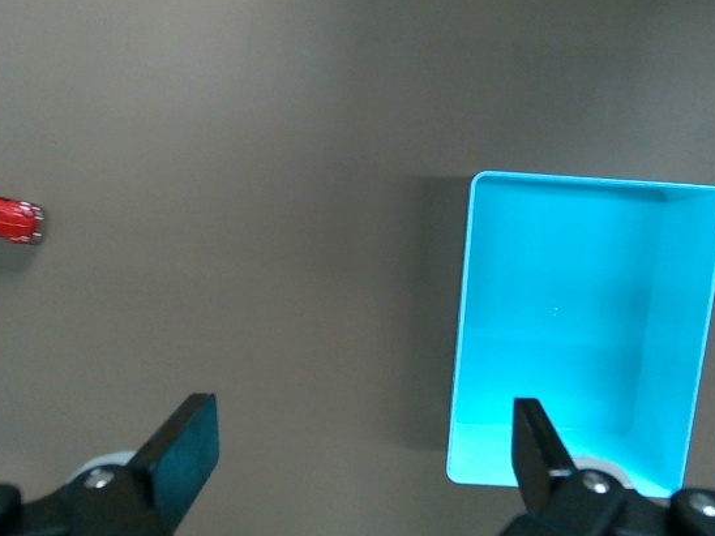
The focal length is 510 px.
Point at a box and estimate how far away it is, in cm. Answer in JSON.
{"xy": [591, 274], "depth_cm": 57.9}
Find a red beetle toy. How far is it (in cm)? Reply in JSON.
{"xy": [17, 222], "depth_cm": 54.8}
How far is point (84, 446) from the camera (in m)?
0.61
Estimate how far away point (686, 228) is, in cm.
53.3
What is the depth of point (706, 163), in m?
0.56
